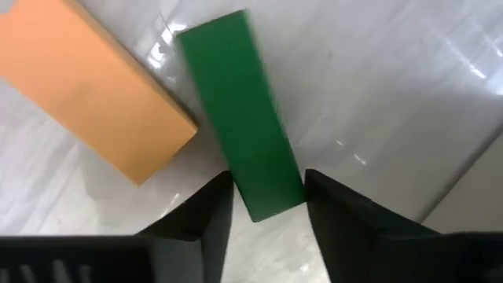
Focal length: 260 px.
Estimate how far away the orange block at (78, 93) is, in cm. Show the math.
Actual span ≈ 3.0 cm
Edge pixels: (54, 119), (123, 48)
Apparent span = sqrt((123 - 54)^2 + (119 - 48)^2) = 99 px
Distance from the camera = focal length * actual span / apparent span = 260 * 3.0 / 99 = 7.9 cm
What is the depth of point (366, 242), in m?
0.062
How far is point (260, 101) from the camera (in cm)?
9.0
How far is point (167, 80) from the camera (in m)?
0.090
